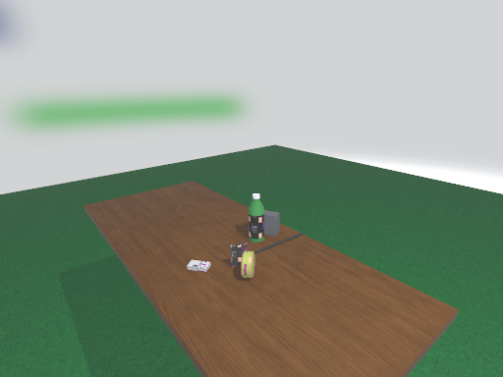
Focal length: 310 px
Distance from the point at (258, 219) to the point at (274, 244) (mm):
117
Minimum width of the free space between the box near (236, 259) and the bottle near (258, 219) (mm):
147
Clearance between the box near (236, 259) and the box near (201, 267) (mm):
72
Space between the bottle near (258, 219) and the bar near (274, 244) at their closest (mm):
48
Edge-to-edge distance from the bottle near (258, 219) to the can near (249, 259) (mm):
179
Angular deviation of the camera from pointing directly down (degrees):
71
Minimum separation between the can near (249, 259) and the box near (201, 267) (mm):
122
